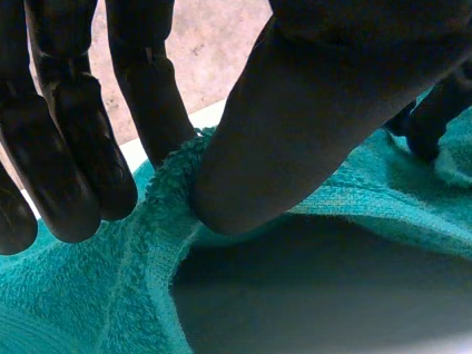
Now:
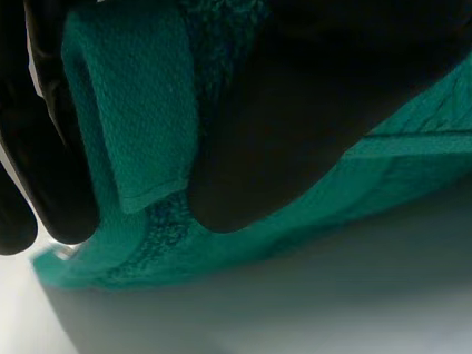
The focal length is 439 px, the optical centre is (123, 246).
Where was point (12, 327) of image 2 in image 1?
out of view
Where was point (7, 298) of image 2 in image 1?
out of view
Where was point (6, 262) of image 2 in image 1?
out of view
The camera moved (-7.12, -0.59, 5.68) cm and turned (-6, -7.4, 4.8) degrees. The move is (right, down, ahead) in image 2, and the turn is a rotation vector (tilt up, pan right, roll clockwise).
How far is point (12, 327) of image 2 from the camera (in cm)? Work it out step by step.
In image 1: out of view, so can't triangulate
Estimated depth ≈ 33.5 cm
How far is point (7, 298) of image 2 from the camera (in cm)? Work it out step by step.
In image 1: out of view, so can't triangulate
Estimated depth ≈ 38.5 cm
